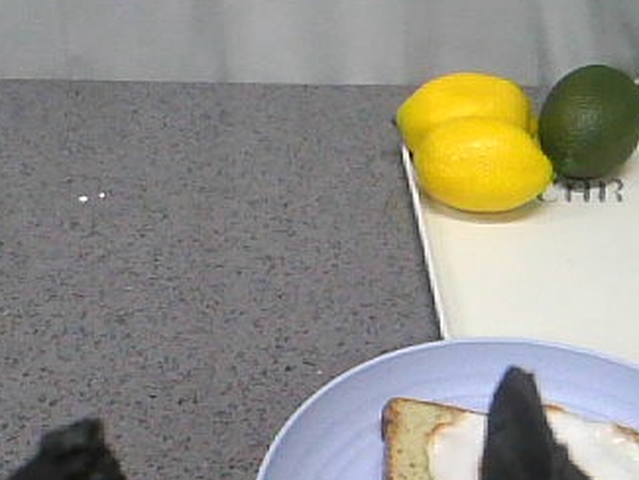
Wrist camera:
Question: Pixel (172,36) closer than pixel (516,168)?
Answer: No

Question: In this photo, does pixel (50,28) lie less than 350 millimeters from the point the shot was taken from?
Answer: No

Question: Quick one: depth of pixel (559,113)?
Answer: 620 millimeters

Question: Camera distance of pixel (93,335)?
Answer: 496 millimeters

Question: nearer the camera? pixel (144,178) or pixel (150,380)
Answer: Pixel (150,380)

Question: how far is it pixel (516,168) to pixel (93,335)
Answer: 262 millimeters

